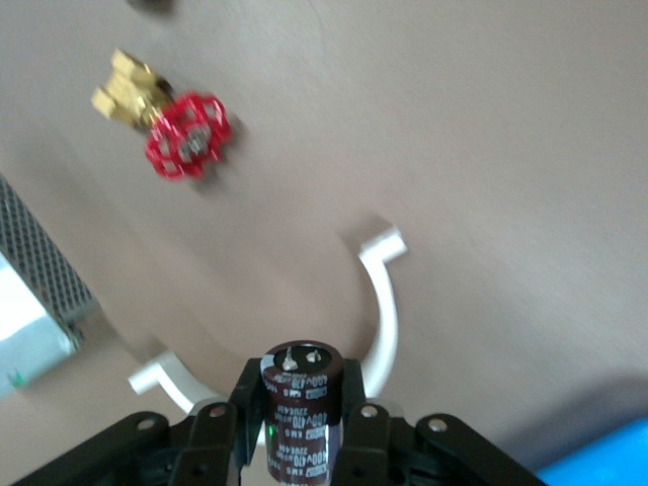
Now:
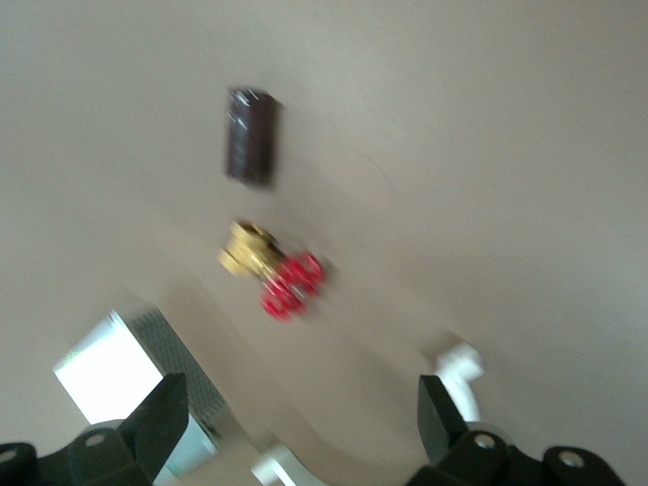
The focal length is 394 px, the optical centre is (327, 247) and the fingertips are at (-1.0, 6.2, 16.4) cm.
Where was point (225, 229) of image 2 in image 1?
[104, 66]
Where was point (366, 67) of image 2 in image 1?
out of view
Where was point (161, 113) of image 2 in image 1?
out of view
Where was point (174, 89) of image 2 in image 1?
out of view
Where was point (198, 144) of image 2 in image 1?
out of view
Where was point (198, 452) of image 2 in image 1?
[49, 350]
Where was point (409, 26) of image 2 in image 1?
out of view
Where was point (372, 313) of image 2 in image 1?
[284, 186]
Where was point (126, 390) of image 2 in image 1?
out of view
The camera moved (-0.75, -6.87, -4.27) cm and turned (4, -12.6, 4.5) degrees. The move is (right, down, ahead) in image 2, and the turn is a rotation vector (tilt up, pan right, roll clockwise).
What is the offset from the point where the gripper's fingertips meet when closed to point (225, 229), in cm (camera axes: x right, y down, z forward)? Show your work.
In image 1: (104, 66)
Lens distortion: small
Without the rotation = (104, 66) rotated by (-4, 12.6, -4.5) degrees = (201, 126)
Parallax in y = 126 - 229 = -103 px
Pixels from centre = 126 - 247 = -121 px
Depth = (focal length × move down - pixels from centre × move ahead) / parallax = (394 × (-6.87) - (-121) × (-4.27)) / (-103) = (-2706.78 - 516.67) / (-103) = -3223.45 / (-103) = 31.3 cm
Right of the camera = (x - centre x) × depth / focal length = (225 - 327) × 31.3 / 394 = -8.1 cm
Down from the camera = (y - centre y) × depth / focal length = (229 - 247) × 31.3 / 394 = -1.4 cm
From the fingertips = (right, down, depth) - fingertips = (-8.1, -1.4, 31.3) - (-1.0, 6.2, 16.4) = (-7.1, -7.6, 14.9) cm
Would closing now pinch that exact spot? no
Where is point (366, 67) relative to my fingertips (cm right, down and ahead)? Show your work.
In image 1: out of view, so can't triangulate
Depth ≈ 26.3 cm
Right of the camera = (x - centre x) × depth / focal length = (366 - 327) × 26.3 / 394 = 2.6 cm
Down from the camera = (y - centre y) × depth / focal length = (67 - 247) × 26.3 / 394 = -12.0 cm
From the fingertips = (right, down, depth) - fingertips = (2.6, -12.0, 26.3) - (-1.0, 6.2, 16.4) = (3.6, -18.2, 9.9) cm
Would closing now pinch that exact spot? no
